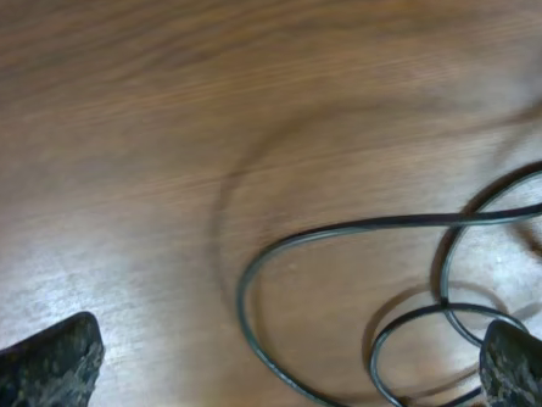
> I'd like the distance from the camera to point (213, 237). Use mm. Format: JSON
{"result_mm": 239}
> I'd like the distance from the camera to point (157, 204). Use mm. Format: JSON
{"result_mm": 231}
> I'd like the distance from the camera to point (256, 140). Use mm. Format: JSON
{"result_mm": 214}
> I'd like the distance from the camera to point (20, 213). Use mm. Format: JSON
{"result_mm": 234}
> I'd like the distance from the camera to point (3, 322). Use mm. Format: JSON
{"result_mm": 266}
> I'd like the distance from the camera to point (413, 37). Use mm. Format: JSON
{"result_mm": 191}
